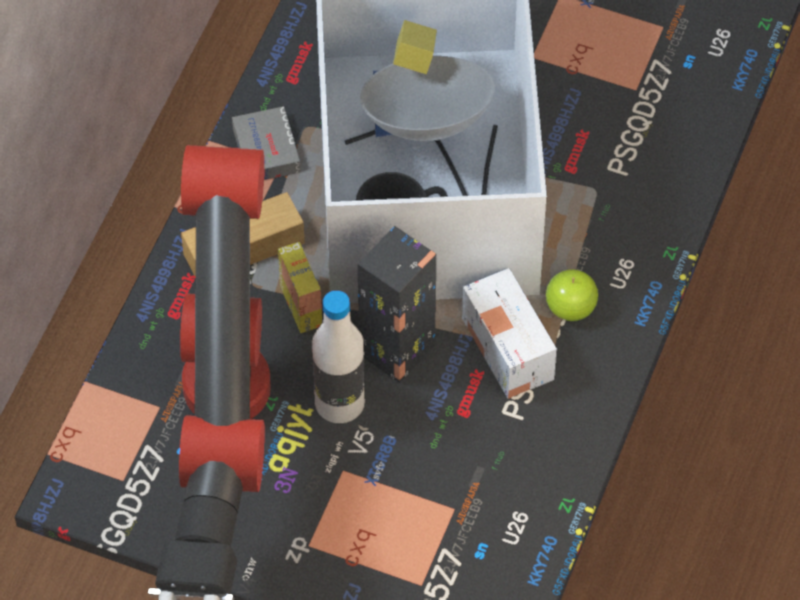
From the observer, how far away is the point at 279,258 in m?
3.881

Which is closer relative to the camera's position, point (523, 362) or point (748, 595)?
point (523, 362)

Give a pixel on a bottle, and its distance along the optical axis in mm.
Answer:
(338, 362), 3722 mm

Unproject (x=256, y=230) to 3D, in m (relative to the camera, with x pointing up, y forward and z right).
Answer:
(0.086, 3.928, -0.178)

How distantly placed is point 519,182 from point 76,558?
0.896 m

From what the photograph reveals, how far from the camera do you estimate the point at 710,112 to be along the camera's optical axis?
4.083 m

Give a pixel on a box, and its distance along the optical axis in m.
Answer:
(269,138), 4.029 m

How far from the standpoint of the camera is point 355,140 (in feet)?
13.288

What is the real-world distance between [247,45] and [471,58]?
855 millimetres

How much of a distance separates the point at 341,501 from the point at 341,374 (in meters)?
0.158

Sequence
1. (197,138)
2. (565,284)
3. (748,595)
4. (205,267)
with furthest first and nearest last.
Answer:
1. (197,138)
2. (748,595)
3. (565,284)
4. (205,267)

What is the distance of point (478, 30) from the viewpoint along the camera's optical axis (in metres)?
4.092

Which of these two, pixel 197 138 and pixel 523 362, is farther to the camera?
pixel 197 138

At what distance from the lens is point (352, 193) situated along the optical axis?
4013 mm

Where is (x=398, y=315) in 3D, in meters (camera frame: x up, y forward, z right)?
(-0.018, 3.737, -0.002)

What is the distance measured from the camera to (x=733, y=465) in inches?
177.86

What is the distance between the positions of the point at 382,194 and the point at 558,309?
10.36 inches

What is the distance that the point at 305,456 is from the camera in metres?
3.817

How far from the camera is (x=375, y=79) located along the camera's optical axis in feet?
13.028
